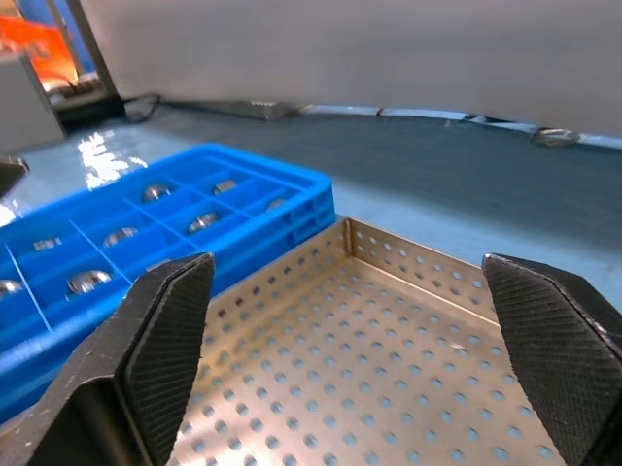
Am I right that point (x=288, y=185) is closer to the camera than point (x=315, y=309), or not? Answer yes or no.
No
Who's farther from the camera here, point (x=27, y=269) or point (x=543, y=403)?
Point (x=27, y=269)
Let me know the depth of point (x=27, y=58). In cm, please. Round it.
81 centimetres
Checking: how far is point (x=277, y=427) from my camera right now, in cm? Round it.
21 centimetres
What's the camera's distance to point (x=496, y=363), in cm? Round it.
23 centimetres
